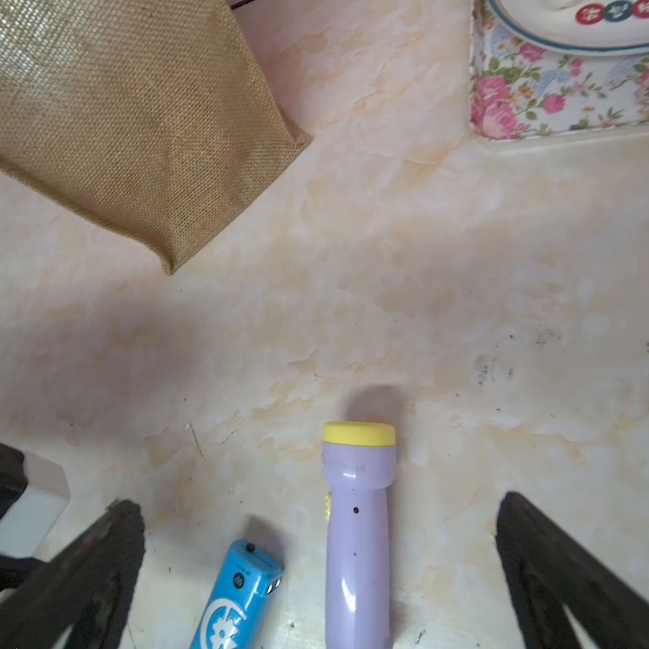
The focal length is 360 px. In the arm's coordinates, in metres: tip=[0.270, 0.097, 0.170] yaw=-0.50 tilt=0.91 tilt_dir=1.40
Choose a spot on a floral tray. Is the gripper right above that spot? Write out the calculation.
Floral tray: pixel (518, 102)
Where the gripper would land: (416, 488)
Error right in the image ≈ 0.102 m
Error up in the image ≈ 0.254 m
Image right, in the arm's axes = (cos(yaw), sin(yaw)) = (cos(-0.50), sin(-0.50)) = (0.878, -0.479)
Image up, in the arm's axes = (-sin(yaw), cos(yaw)) = (0.479, 0.878)
Move = error right · image right + error up · image up = 0.102 · (0.878, -0.479) + 0.254 · (0.479, 0.878) = (0.211, 0.174) m
New position = tip + move = (0.270, 0.097) + (0.211, 0.174) = (0.481, 0.271) m
Distance to move = √(0.211² + 0.174²) = 0.273 m
Lined up (within 0.02 m)? 0.273 ≥ 0.02, so no
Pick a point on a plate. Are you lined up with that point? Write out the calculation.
Plate: pixel (604, 28)
Where the gripper would land: (416, 488)
Error right in the image ≈ 0.163 m
Error up in the image ≈ 0.286 m
Image right, in the arm's axes = (cos(yaw), sin(yaw)) = (cos(-0.50), sin(-0.50)) = (0.878, -0.479)
Image up, in the arm's axes = (-sin(yaw), cos(yaw)) = (0.479, 0.878)
Move = error right · image right + error up · image up = 0.163 · (0.878, -0.479) + 0.286 · (0.479, 0.878) = (0.280, 0.173) m
New position = tip + move = (0.270, 0.097) + (0.280, 0.173) = (0.550, 0.270) m
Distance to move = √(0.280² + 0.173²) = 0.329 m
Lined up (within 0.02 m)? 0.329 ≥ 0.02, so no
